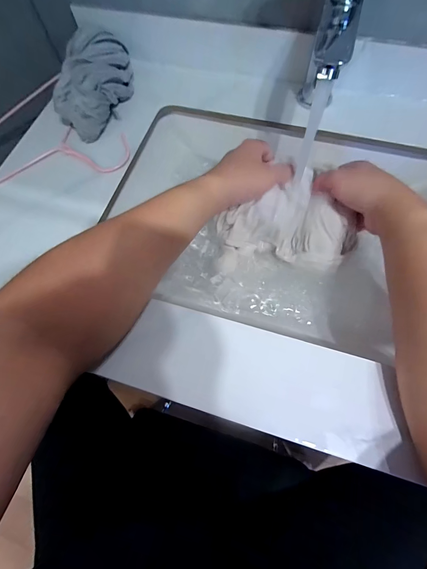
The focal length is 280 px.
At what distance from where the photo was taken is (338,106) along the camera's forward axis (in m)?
0.418

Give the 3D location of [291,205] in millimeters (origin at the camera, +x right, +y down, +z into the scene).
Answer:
(104, -106, 377)

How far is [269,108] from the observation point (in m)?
0.415

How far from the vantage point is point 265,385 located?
0.902 ft

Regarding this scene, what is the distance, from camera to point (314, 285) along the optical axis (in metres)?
0.388

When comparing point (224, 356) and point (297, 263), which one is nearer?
point (224, 356)

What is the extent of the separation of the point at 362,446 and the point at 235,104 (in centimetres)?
46.2

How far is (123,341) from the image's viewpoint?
291 mm

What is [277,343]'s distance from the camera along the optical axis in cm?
28.8

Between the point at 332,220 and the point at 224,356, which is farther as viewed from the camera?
the point at 332,220

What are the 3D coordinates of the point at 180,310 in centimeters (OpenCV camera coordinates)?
(-3.5, 2.7, 29.5)

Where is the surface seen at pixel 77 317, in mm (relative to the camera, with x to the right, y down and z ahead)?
(-115, 28, 237)

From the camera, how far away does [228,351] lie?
0.284 meters

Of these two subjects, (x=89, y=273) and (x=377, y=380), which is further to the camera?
(x=377, y=380)

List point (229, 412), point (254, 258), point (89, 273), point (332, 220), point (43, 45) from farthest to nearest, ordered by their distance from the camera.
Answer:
point (43, 45), point (254, 258), point (332, 220), point (229, 412), point (89, 273)

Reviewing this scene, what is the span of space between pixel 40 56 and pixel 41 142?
0.198 meters

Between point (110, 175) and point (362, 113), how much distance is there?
378mm

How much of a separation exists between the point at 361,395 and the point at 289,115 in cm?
37.7

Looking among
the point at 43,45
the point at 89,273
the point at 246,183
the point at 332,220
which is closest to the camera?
the point at 89,273

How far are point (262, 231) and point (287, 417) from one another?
9.46 inches

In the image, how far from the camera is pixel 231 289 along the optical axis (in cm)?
41.3

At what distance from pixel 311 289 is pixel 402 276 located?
0.128 metres

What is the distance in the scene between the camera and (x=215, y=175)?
325 millimetres
